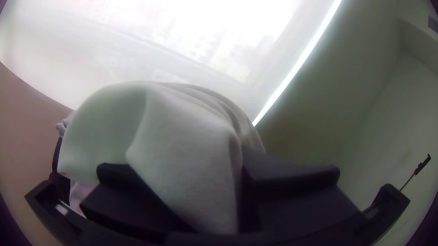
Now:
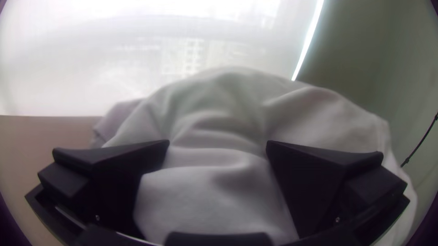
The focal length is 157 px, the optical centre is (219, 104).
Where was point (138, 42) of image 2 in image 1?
[122, 64]
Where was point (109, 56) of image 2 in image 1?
[97, 64]
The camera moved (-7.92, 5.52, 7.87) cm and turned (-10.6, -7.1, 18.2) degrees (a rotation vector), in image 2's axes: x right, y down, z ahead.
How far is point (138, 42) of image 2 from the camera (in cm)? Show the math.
Same point in image 1: (122, 64)
Lens distortion: too large to triangulate
Depth by eye ≈ 35.6 cm
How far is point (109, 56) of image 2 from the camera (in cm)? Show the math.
Same point in image 1: (97, 64)
Lens distortion: too large to triangulate
Depth by eye ≈ 34.9 cm
